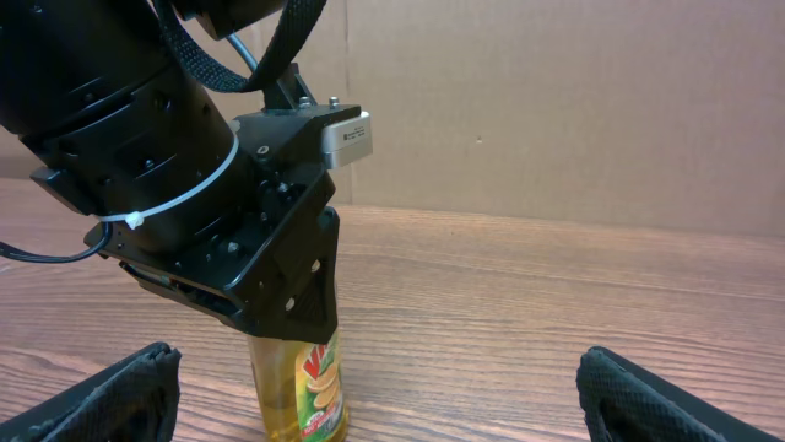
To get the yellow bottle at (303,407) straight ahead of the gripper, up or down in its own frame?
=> Move down.
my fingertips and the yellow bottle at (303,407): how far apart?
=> About 0.162m from the yellow bottle at (303,407).
